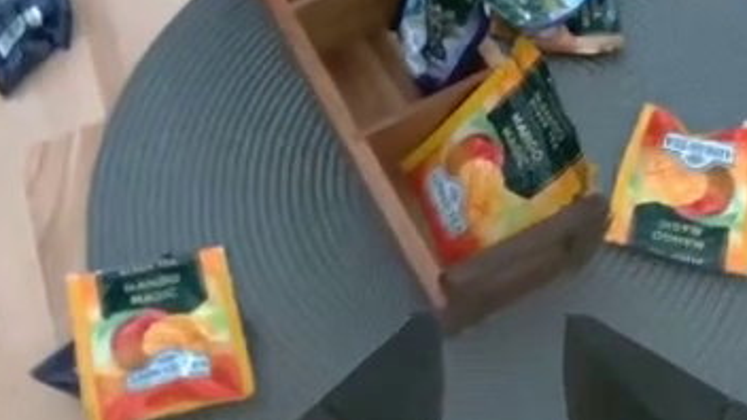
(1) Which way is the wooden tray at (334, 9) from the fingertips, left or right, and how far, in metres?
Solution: 0.063 m left
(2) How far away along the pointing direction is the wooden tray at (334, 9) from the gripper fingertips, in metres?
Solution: About 0.244 m
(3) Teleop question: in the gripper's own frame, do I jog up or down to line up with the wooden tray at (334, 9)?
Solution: Up
